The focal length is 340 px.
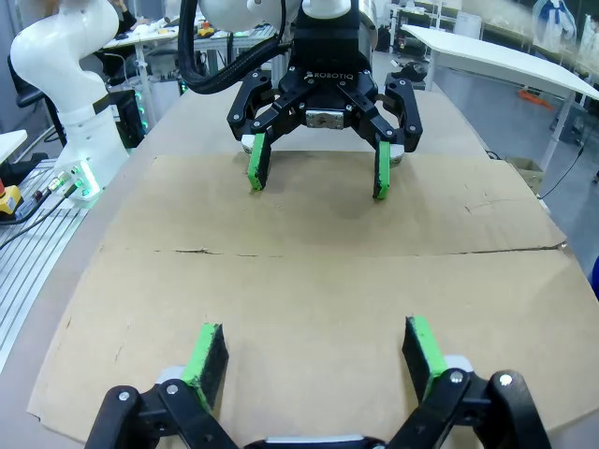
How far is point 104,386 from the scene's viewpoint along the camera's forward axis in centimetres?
12.4

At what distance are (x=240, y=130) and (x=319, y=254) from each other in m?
0.122

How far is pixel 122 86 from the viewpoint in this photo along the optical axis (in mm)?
2302

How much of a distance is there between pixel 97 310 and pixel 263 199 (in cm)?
13.6

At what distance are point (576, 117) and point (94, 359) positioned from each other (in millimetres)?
3845

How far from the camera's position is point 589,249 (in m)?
1.475

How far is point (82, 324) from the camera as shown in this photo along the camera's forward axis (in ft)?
0.481

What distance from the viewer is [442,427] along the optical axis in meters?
0.072

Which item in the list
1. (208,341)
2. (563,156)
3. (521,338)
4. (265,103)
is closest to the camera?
(208,341)

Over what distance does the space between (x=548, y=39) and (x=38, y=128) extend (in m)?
5.589

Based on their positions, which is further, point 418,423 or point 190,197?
point 190,197

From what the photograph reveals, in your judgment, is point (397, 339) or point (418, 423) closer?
point (418, 423)

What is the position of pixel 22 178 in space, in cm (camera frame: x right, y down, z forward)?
(-83.7, -16.3, 77.0)

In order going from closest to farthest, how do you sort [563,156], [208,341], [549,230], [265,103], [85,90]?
[208,341], [549,230], [265,103], [85,90], [563,156]

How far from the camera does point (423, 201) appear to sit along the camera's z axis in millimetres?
241

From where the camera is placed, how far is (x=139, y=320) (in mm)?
153

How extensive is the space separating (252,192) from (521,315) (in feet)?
0.650

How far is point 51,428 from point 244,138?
0.763ft

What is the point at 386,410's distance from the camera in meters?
0.124

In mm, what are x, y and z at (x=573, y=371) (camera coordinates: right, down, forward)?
(141, 72, 123)

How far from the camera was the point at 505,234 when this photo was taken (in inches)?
8.42

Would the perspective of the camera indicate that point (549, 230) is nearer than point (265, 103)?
Yes

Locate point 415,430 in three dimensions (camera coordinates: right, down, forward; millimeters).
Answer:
(30, 51, 74)
